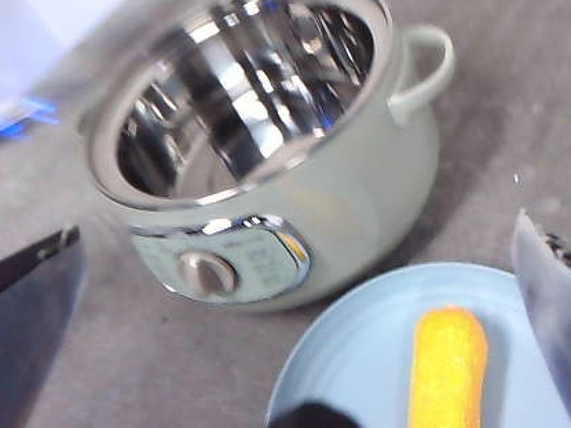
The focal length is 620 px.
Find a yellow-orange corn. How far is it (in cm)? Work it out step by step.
Pixel: (450, 351)
Edge pixels: (412, 379), (480, 385)
Size in pixels = sqrt((480 - 412)**2 + (385 - 379)**2) = 68 px
True size ~ 3.6 cm
Depth = focal length * true size / size in pixels = 620 * 3.6 / 68 = 32.8 cm
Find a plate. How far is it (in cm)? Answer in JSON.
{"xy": [350, 365], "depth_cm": 38.9}
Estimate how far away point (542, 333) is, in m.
0.11
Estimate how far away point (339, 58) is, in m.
0.51
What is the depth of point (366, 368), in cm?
38.5
